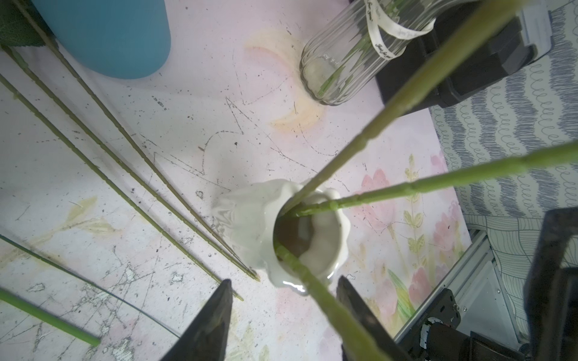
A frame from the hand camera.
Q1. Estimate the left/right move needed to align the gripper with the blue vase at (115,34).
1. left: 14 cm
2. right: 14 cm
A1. 1. left: 14 cm

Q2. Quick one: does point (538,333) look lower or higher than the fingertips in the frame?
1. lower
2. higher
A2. 1. lower

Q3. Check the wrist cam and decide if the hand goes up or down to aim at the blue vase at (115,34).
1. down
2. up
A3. 2. up

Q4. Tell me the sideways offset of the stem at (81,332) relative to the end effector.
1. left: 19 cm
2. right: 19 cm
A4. 1. left: 19 cm

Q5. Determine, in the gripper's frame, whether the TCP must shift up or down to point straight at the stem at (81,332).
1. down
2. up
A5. 1. down

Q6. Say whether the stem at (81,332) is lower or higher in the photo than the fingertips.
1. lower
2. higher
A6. 1. lower

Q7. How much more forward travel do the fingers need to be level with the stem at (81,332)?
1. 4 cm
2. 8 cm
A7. 1. 4 cm

